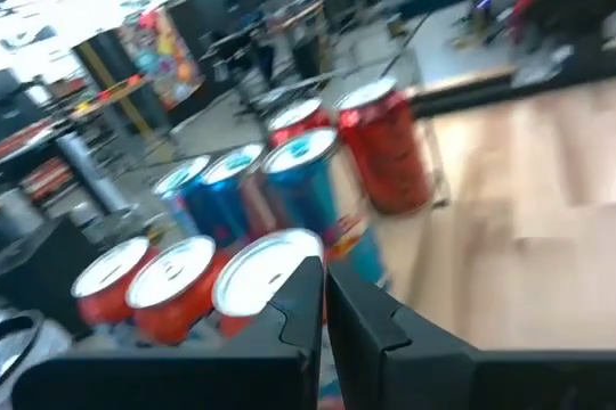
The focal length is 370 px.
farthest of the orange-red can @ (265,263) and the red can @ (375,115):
the red can
